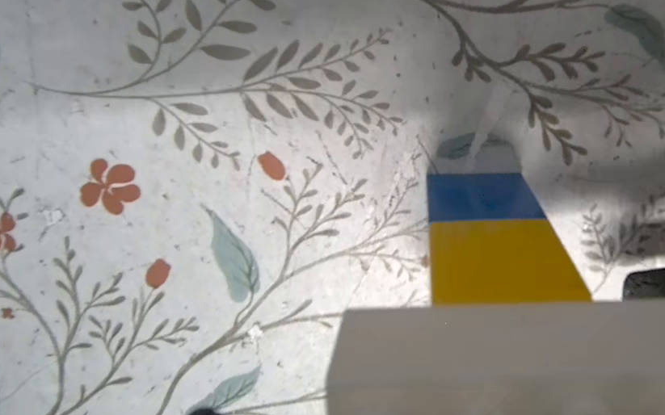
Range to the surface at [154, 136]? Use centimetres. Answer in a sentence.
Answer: The camera is separated from the surface at [154, 136] by 18.3 cm.
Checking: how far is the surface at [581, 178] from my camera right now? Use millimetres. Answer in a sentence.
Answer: Along the camera's viewing axis, the surface at [581, 178] is 167 mm out.
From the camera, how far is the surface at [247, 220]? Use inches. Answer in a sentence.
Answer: The surface at [247, 220] appears at a camera distance of 7.4 in.
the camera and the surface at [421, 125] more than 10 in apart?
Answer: no
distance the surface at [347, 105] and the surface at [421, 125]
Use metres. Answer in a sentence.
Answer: The distance of the surface at [347, 105] from the surface at [421, 125] is about 0.023 m.
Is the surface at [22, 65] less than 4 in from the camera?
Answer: no
